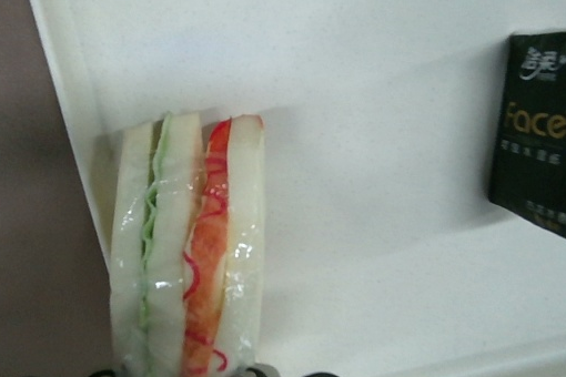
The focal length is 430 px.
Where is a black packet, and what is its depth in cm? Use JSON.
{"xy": [546, 133], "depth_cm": 16.2}
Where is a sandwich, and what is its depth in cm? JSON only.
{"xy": [187, 276], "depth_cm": 11.5}
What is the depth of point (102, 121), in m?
0.176
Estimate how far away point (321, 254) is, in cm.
20.2
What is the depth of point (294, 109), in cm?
18.3
